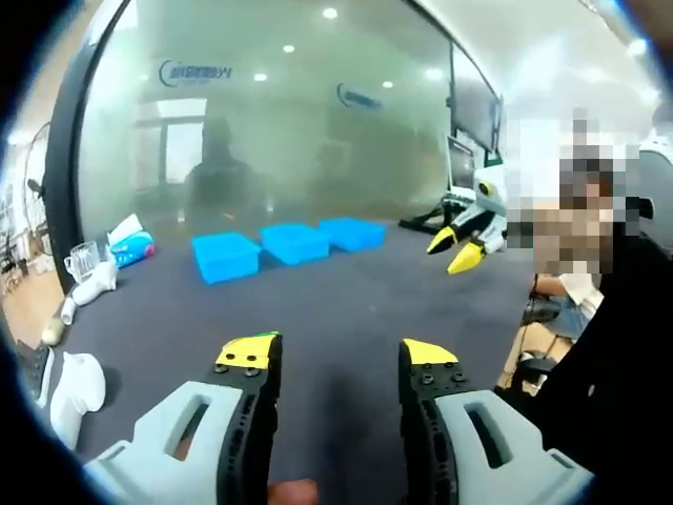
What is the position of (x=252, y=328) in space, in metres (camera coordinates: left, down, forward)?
(0.116, 0.108, 0.254)

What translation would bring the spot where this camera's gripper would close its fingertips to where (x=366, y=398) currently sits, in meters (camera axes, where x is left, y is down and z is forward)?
(-0.023, 0.090, 0.044)

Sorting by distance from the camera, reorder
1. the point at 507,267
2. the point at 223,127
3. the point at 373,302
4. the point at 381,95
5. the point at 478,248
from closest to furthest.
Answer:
the point at 478,248
the point at 373,302
the point at 507,267
the point at 223,127
the point at 381,95

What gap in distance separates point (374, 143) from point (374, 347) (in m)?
0.859

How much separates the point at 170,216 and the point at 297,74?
613 mm

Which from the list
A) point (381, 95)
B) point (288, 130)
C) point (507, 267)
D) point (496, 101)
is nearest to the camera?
point (507, 267)

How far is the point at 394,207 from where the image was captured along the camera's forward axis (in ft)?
3.529

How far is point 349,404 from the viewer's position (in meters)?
0.161

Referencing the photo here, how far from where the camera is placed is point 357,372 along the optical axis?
0.199m

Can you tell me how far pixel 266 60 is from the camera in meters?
0.511

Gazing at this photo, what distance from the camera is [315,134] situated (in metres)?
0.715

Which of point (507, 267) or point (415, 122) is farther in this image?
point (415, 122)

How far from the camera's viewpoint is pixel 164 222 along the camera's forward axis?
48.7cm

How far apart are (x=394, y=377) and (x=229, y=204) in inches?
24.70

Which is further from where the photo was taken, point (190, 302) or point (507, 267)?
point (507, 267)

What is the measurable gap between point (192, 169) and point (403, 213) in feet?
3.179

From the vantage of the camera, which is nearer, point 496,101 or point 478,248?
point 478,248

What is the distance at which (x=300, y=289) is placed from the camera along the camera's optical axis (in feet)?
1.188

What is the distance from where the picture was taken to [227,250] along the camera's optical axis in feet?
1.298

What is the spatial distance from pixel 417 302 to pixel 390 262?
0.174 metres

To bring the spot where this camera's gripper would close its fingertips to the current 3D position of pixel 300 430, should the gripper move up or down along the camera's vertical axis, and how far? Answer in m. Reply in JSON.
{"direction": "down", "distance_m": 0.099}

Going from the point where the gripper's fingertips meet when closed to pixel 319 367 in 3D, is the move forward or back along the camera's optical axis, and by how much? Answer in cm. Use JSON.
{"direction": "forward", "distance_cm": 8.0}

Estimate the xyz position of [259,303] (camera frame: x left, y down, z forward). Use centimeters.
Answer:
(12.7, 8.9, 31.1)

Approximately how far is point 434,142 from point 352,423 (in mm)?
1381

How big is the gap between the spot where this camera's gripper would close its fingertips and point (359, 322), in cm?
17.0

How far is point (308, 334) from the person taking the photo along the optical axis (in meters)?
0.255

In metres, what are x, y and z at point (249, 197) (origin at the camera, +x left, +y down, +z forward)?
(0.292, -0.145, 0.640)
